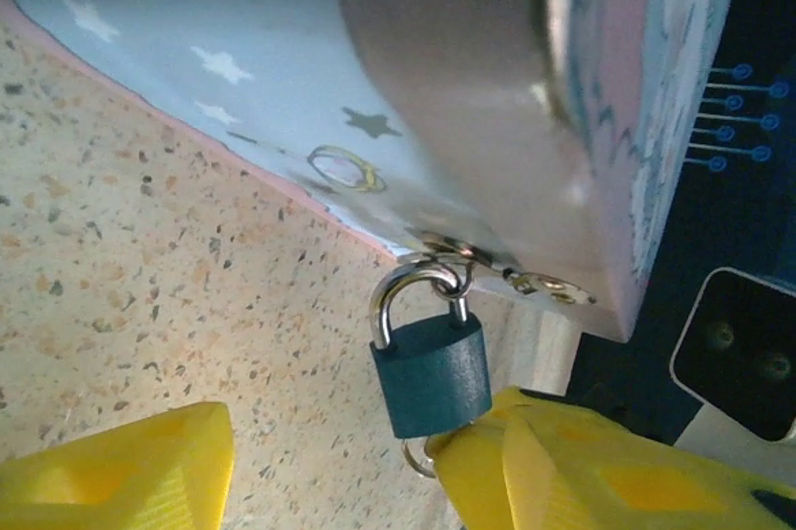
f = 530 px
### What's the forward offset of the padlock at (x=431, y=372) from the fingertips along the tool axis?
approx. 2.0 centimeters

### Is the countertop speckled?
Yes, it is speckled.

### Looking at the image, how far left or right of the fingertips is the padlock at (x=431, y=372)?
right 1.4 centimeters

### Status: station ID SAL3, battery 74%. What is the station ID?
The station ID is SAL3.

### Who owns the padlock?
I can't tell from the photo who owns the padlock.

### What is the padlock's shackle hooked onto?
The shackle is hooked through a small metal ring on the star-patterned object.

